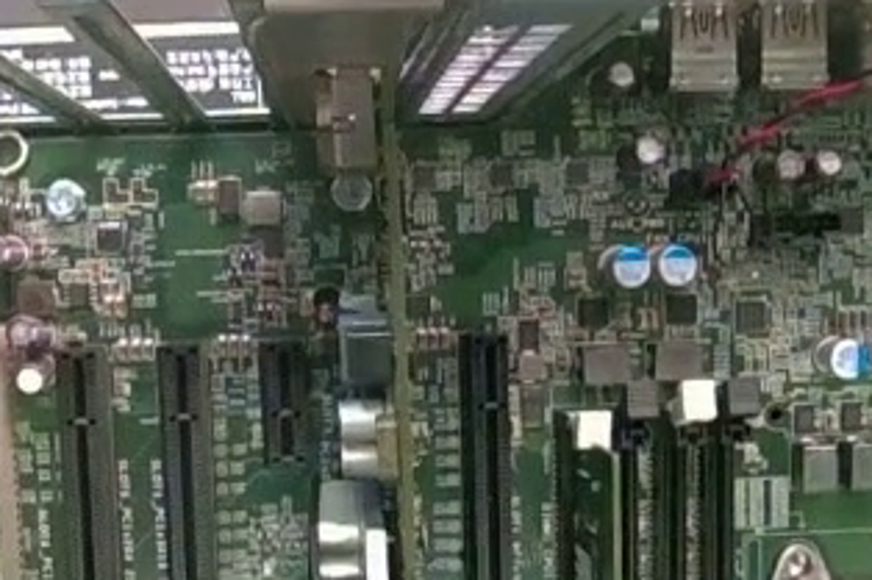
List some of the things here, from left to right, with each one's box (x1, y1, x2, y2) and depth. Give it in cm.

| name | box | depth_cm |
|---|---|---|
| cylindrical capacitor | [655, 241, 700, 291] | 21.9 |
| cylindrical capacitor | [814, 336, 864, 380] | 22.4 |

